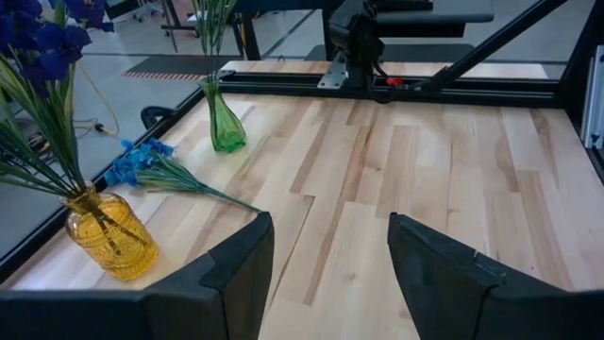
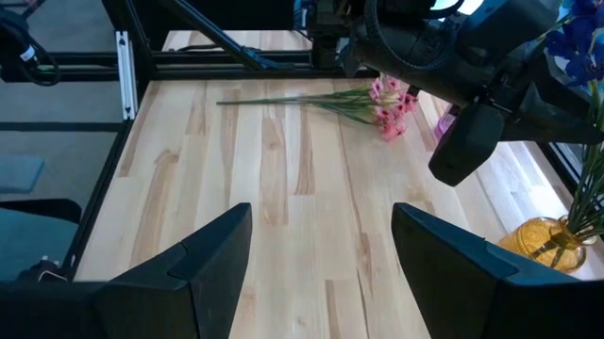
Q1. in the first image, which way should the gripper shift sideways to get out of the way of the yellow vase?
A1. right

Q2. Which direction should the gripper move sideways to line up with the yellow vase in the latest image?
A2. right

